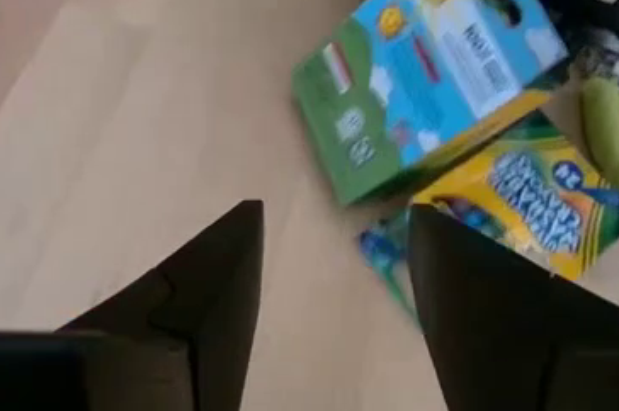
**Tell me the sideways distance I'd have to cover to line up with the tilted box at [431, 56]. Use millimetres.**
right by 46 millimetres

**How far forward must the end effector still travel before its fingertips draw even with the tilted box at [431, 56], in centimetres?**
roughly 11.1 centimetres

